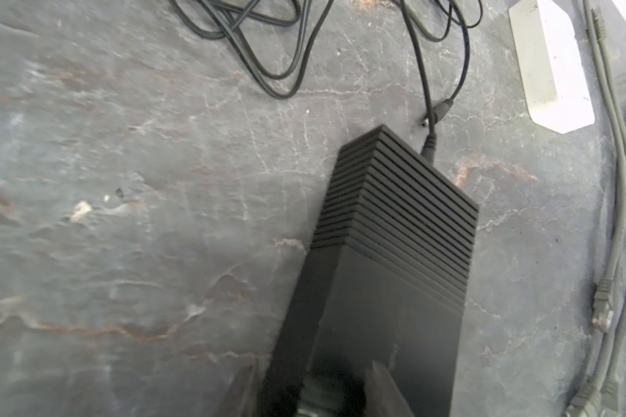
Tearing strips off a print of this image starting at its bottom, which of the thin power lead at pixel (x=430, y=144) or the switch at pixel (x=391, y=224) is torn away first? the switch
If a tag for the gripper must sit beside it facing away from the thin power lead at pixel (x=430, y=144), should it go on the gripper's right or left side? left
Suppose the image is mirrored top-to-bottom; is the switch at pixel (x=391, y=224) then positioned higher in it than the thin power lead at pixel (x=430, y=144)? yes
Assuming x increases rightward, does the thin power lead at pixel (x=430, y=144) have a smaller x-coordinate than the image's centre pixel? no
Starting at the camera, which would the arm touch after the shorter straight move, the thin power lead at pixel (x=430, y=144) or the switch at pixel (x=391, y=224)? the switch
Suppose a depth sensor read the thin power lead at pixel (x=430, y=144) as exactly as far away as the switch at pixel (x=391, y=224), and the reading for the switch at pixel (x=391, y=224) was accurate. Was the reading for the thin power lead at pixel (x=430, y=144) too low or too high? too low
